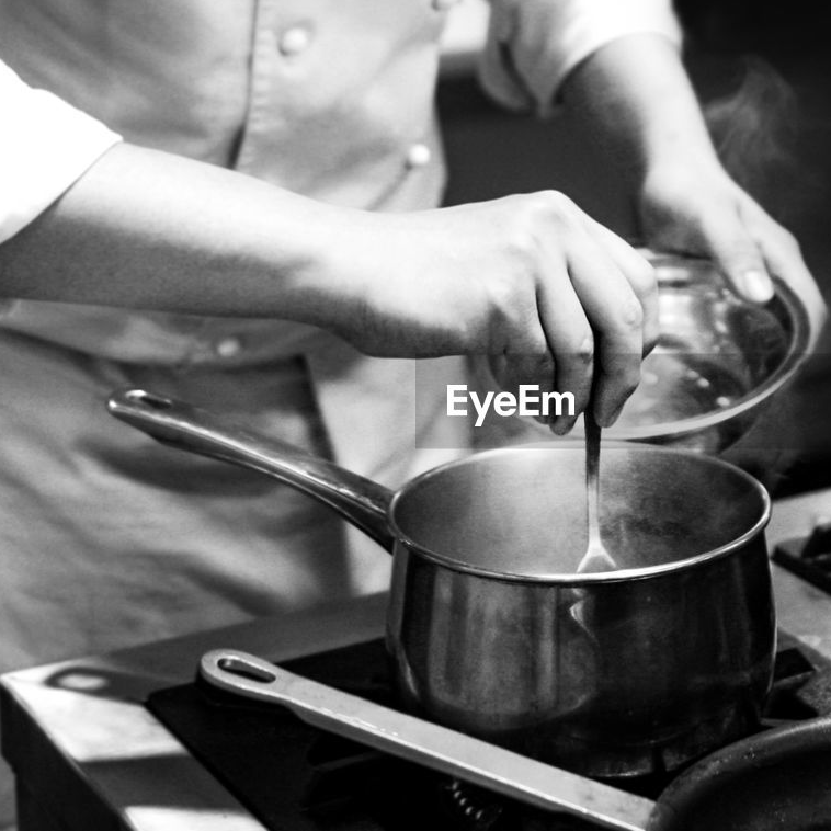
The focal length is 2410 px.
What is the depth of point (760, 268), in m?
1.357
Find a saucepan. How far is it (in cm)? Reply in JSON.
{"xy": [535, 602], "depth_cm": 104.4}
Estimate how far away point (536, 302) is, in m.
1.163
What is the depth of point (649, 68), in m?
1.539
